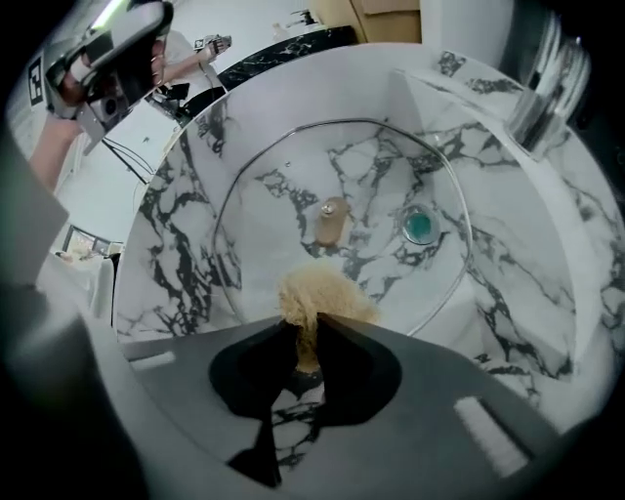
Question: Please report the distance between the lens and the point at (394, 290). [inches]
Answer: 6.4

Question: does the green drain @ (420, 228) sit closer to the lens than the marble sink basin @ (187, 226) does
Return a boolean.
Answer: false

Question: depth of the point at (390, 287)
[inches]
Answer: 6.5

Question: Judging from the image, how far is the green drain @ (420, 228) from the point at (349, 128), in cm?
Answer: 21.1

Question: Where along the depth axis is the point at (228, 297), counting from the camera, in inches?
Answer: 7.2

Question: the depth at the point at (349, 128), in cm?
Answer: 22.3

